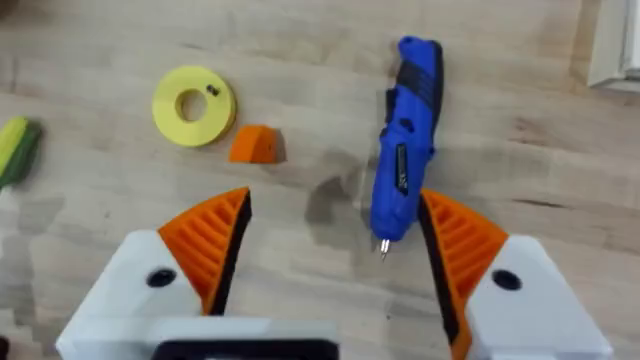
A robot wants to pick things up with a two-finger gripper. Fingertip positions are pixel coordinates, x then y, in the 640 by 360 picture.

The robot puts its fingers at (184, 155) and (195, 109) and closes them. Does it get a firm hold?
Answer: Yes

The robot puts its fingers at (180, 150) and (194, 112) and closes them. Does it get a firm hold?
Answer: Yes

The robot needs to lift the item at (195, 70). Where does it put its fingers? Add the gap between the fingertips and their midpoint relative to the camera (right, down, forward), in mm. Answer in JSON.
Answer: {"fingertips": [[178, 153], [195, 110]], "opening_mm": 52, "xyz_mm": [-154, -48, 409]}

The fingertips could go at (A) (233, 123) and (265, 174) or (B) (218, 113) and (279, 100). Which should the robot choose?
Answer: A

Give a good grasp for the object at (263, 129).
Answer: [[218, 131], [285, 159]]

